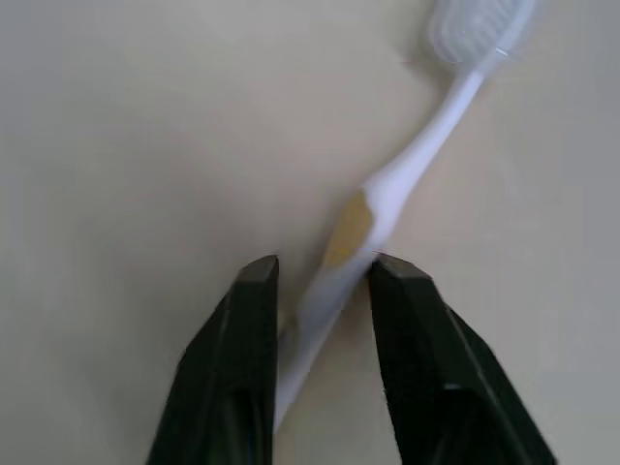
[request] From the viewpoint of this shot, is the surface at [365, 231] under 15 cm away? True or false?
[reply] true
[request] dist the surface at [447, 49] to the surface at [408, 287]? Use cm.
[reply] 7 cm
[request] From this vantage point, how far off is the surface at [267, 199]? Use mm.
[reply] 106 mm
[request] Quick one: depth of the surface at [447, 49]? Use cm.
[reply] 10 cm
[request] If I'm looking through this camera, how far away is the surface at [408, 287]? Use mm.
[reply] 72 mm
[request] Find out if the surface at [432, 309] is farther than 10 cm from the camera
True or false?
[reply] false
